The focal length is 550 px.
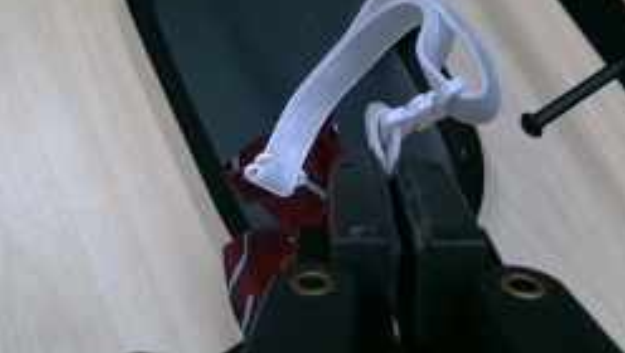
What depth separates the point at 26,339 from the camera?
12.22 inches

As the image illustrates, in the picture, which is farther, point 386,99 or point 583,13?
point 386,99

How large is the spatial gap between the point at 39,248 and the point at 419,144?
233 millimetres

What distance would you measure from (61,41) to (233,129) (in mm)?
124

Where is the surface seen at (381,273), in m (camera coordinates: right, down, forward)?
(0.010, 0.014, 0.078)

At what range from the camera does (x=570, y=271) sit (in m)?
0.330

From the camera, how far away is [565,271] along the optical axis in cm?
33.0

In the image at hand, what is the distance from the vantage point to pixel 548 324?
62 mm

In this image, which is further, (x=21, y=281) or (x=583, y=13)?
(x=21, y=281)

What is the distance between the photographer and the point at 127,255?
1.054 feet

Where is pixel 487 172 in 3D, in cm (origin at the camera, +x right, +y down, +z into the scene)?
(11.0, -0.3, 34.1)

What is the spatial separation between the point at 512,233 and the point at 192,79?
220 millimetres

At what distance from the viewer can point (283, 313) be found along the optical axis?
66 mm

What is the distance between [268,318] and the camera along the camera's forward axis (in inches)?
2.55

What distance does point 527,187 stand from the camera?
34.0 cm

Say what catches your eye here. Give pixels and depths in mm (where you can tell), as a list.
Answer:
- peg [583,92]: 162 mm
- strap [333,74]
- bow tie [283,218]

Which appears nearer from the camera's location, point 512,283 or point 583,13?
point 512,283
